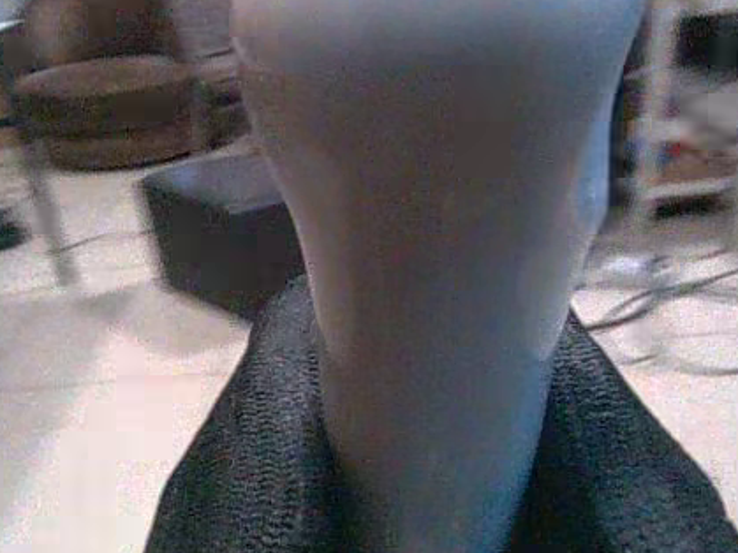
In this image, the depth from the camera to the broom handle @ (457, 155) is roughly 65 millimeters.
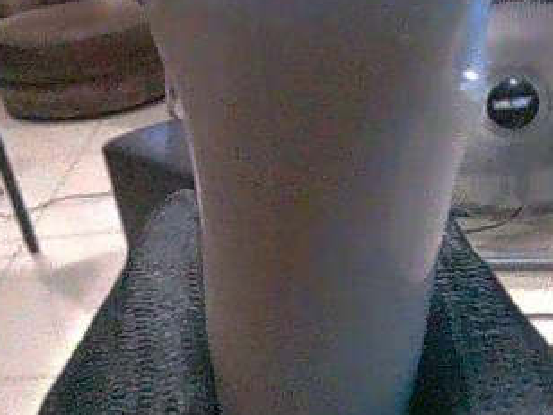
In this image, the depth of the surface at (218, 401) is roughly 63 millimeters.
